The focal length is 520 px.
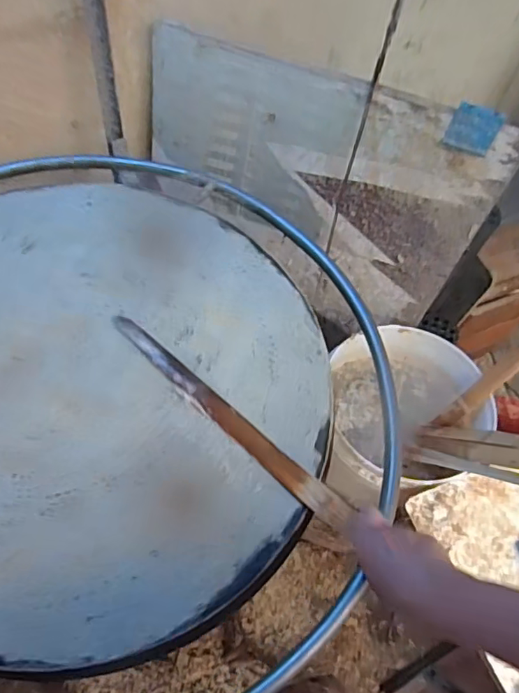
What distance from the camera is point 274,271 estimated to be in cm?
73.8

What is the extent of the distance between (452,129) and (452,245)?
191 mm

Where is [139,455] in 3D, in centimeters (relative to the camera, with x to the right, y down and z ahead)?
(-14.2, 13.0, 56.6)

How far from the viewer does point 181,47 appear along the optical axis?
35.05 inches

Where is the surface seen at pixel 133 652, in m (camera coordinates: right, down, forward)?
(-0.127, 0.307, 0.466)

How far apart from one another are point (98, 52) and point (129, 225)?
0.283 metres

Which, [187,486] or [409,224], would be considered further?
[409,224]

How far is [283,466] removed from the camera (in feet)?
1.898

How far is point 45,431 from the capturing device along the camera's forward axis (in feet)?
1.833

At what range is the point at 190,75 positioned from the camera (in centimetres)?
92.0

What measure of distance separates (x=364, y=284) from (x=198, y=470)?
0.626 meters

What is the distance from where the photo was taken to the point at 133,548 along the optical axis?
0.513m

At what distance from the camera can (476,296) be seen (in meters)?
1.239

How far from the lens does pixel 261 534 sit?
0.540 metres

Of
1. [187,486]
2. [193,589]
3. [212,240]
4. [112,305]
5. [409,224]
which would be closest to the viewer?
[193,589]

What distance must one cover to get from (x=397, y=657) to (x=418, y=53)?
1377 millimetres

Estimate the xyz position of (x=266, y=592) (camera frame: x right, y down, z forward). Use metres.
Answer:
(0.007, 0.544, 1.071)

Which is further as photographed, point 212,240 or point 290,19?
point 290,19

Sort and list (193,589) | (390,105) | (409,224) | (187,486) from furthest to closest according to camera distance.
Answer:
1. (409,224)
2. (390,105)
3. (187,486)
4. (193,589)

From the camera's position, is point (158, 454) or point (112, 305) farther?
point (112, 305)

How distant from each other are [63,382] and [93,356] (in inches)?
1.94

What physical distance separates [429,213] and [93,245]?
0.557 meters

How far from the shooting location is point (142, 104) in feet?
3.210
